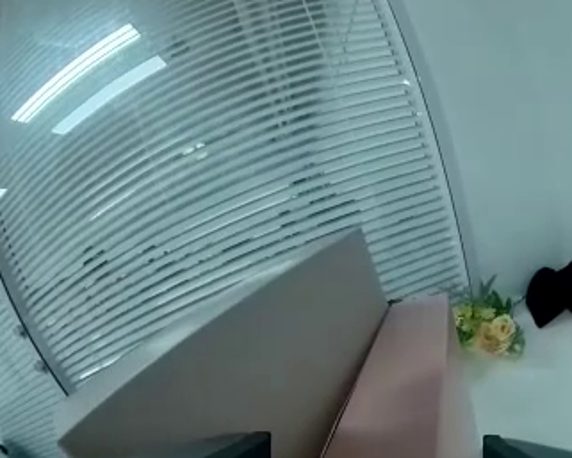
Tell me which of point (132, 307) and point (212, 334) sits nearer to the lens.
point (212, 334)
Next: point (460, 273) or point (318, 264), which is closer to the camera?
point (318, 264)
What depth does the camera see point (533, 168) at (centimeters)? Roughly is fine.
45
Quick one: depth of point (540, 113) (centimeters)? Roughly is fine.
44
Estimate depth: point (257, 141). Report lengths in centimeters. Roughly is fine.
56
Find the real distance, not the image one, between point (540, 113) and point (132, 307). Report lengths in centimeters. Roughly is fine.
101
